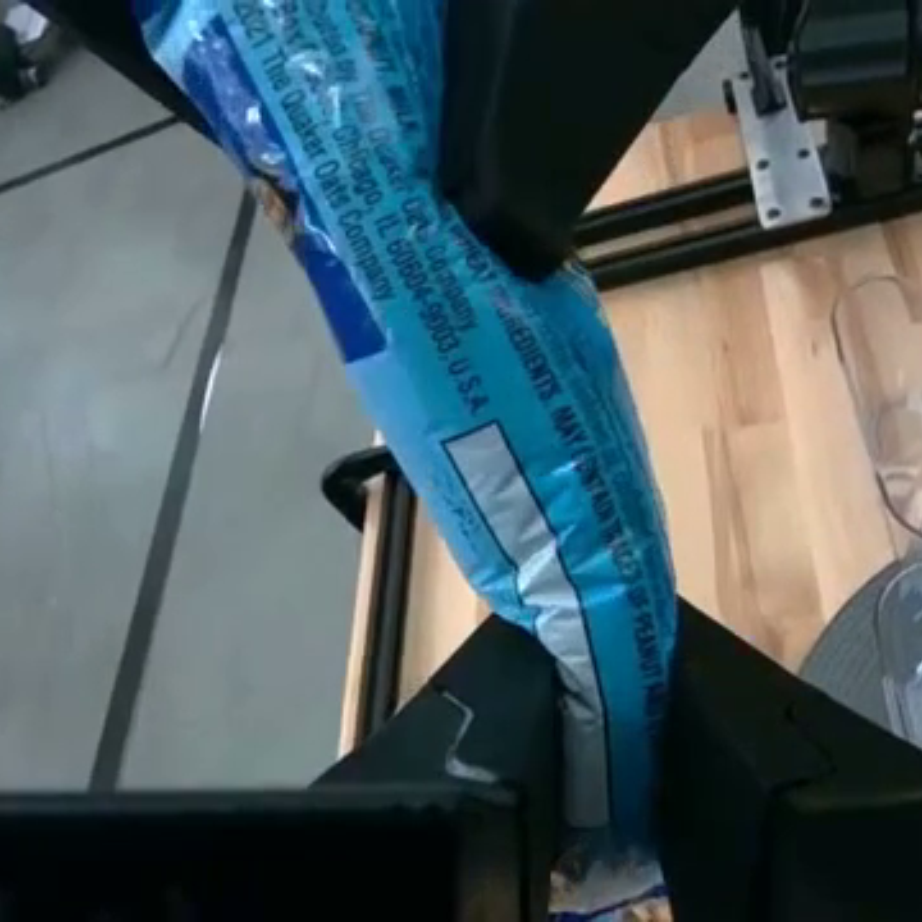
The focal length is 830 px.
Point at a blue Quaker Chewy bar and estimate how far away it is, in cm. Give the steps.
Pixel: (477, 349)
Opposite edges: (377, 425), (598, 305)
Size in the image = √((598 − 377)² + (425 − 305)²) = 251 px
True size ≈ 2.4 cm
Depth = focal length × true size / size in the image = 830 × 2.4 / 251 = 7.9 cm
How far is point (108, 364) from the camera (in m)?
2.36
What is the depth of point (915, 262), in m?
0.57
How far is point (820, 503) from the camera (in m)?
0.51
